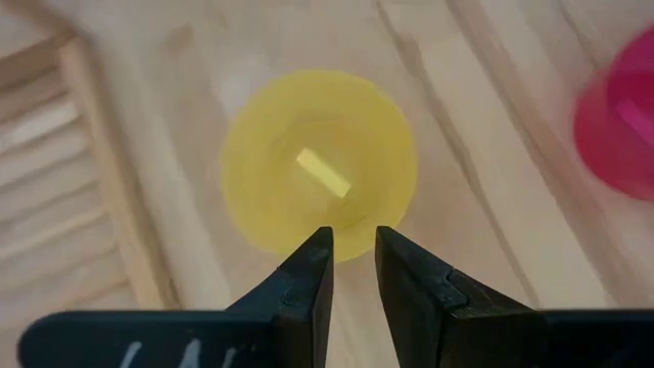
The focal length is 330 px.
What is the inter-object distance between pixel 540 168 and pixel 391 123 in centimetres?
10.9

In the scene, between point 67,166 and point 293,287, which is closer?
point 293,287

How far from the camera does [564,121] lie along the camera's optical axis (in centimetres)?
23.5

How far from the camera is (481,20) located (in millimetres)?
250

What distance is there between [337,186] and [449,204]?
0.262 feet

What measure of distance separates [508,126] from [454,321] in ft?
0.72

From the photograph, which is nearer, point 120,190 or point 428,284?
point 428,284

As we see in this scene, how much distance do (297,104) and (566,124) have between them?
193 millimetres

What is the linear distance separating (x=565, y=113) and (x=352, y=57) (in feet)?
0.53

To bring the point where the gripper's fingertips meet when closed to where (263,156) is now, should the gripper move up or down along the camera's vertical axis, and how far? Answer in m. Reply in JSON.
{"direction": "up", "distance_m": 0.041}

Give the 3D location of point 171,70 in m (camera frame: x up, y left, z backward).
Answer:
(0.094, 0.127, -0.263)

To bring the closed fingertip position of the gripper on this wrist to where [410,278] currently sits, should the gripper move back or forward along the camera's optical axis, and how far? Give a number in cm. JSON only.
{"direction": "back", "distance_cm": 3.4}

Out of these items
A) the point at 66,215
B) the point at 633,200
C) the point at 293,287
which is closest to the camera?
the point at 293,287

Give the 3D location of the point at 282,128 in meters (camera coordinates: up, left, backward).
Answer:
(0.044, 0.035, -0.244)

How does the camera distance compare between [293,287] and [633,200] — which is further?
[633,200]

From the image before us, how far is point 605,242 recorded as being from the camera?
0.723 feet

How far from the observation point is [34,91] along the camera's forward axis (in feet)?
0.86

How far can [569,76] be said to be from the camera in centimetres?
23.9

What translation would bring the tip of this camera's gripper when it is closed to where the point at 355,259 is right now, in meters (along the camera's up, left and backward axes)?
(-0.031, -0.008, -0.122)

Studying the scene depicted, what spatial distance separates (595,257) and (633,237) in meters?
0.03

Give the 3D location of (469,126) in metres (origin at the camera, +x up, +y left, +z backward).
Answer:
(0.044, -0.102, -0.239)

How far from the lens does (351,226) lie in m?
0.23

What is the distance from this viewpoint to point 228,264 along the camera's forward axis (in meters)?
0.24

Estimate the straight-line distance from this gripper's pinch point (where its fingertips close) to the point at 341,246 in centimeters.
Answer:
12.2

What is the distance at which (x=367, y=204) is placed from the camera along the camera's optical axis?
0.776 feet

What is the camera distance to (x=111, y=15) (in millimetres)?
275

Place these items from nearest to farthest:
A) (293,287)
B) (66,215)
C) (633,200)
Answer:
(293,287) → (633,200) → (66,215)
